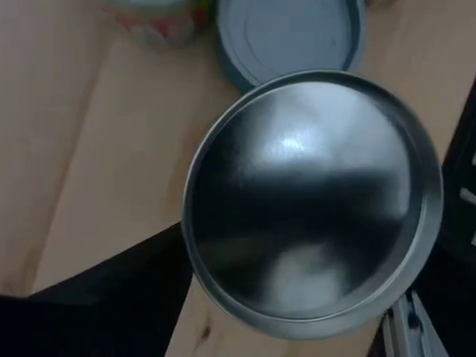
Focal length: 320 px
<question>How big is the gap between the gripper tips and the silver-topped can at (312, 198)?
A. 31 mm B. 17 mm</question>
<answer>A. 31 mm</answer>
